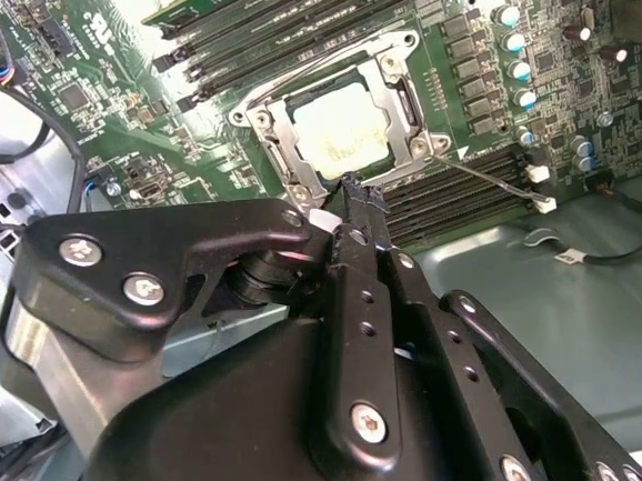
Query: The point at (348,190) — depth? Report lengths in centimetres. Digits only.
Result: 16
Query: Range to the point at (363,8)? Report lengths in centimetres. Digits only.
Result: 20
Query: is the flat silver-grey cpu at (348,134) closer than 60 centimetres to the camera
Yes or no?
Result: Yes
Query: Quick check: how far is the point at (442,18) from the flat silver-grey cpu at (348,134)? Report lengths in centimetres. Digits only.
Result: 7
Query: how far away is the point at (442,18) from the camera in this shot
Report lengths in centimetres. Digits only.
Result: 20
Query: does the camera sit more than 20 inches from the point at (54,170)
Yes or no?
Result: No
